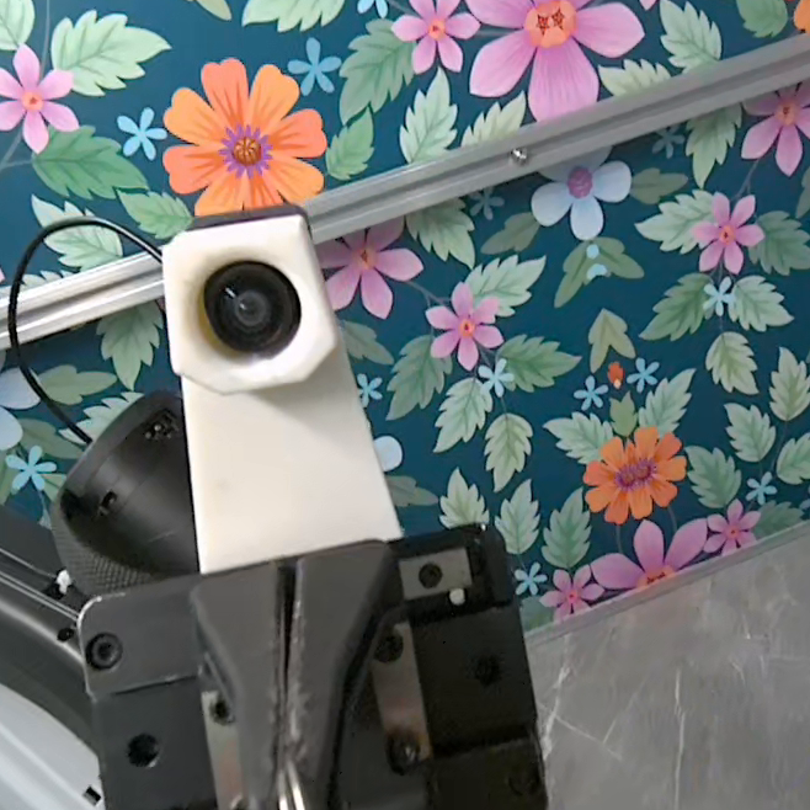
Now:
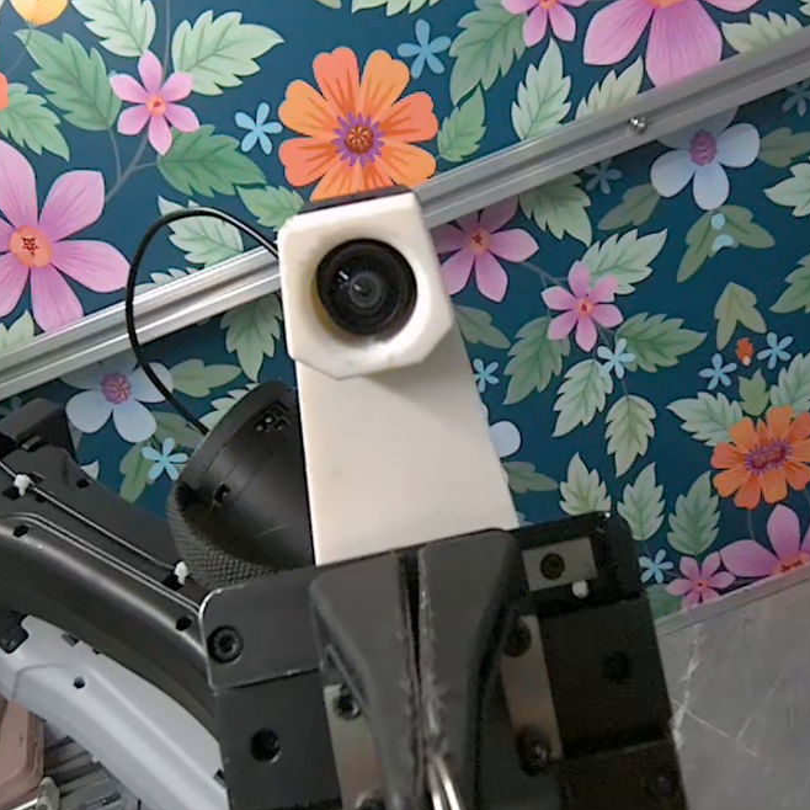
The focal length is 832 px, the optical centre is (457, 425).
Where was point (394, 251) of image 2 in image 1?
[280, 274]
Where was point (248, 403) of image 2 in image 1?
[135, 410]
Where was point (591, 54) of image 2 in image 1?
[477, 86]
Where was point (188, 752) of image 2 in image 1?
[56, 768]
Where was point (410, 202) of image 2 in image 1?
[298, 224]
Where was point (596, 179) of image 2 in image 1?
[480, 205]
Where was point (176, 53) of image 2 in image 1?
[56, 50]
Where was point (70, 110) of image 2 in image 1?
out of view
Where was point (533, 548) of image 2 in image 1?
[410, 558]
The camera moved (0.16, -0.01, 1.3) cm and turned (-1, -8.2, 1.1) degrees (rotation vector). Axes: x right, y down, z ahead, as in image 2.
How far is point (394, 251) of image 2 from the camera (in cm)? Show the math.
Same point in image 1: (280, 274)
Lens distortion: small, but non-square pixels can throw off triangulation
Depth by eye ≈ 18.1 cm
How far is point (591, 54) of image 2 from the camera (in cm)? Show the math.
Same point in image 1: (477, 86)
Lens distortion: small, but non-square pixels can throw off triangulation
Depth by eye ≈ 62.1 cm
